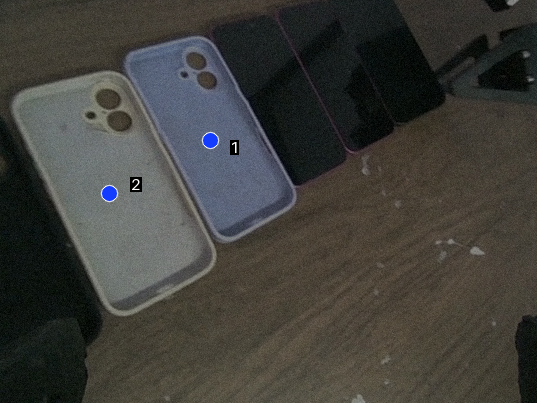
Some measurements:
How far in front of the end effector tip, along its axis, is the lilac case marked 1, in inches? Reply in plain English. 9.8 inches along the approach axis.
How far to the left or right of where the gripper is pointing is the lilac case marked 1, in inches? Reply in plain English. Around 2.5 inches to the left.
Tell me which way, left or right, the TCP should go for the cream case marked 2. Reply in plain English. Looks like left.
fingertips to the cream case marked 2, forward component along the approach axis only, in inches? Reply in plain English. Roughly 7.4 inches ahead of the tips.
